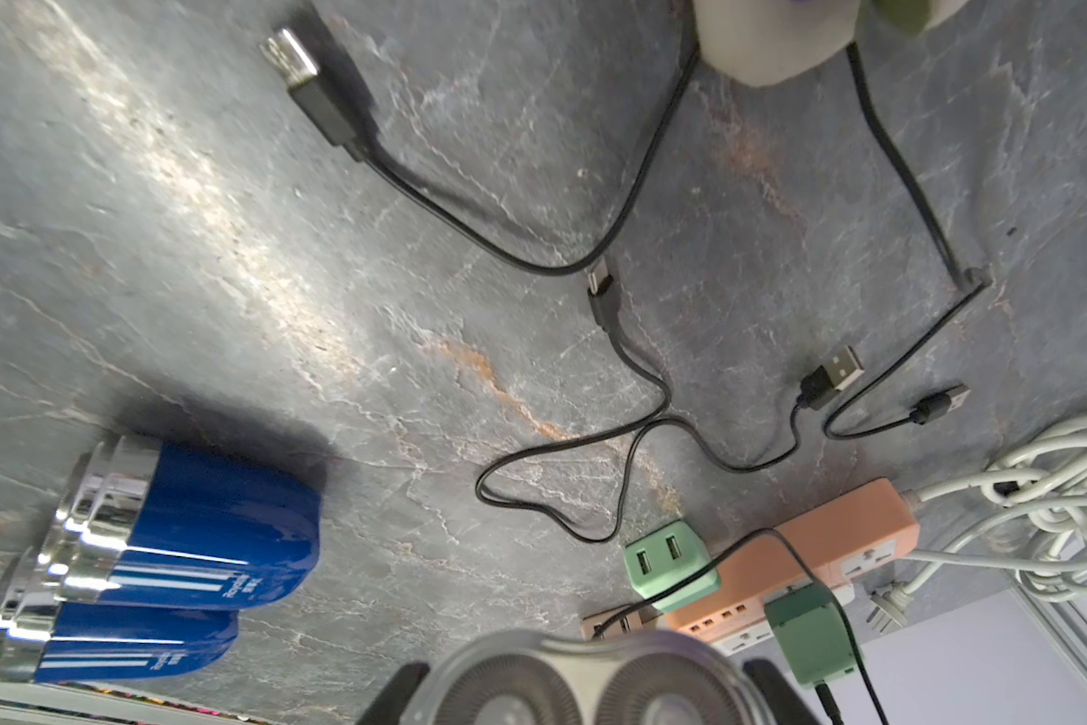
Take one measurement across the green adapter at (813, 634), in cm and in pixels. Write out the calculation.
Real size ≈ 3.9 cm
Edges: (781, 649), (842, 622)
Size in pixels = √((842 - 781)² + (649 - 622)²) = 67 px
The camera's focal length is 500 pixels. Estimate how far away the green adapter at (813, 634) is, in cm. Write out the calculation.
Depth = focal length × real size / size in pixels = 500 × 3.9 / 67 = 29.1 cm
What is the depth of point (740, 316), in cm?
18.0
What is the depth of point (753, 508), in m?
0.289
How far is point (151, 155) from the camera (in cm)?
10.6
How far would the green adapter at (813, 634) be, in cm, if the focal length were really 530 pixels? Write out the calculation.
Depth = focal length × real size / size in pixels = 530 × 3.9 / 67 = 30.9 cm
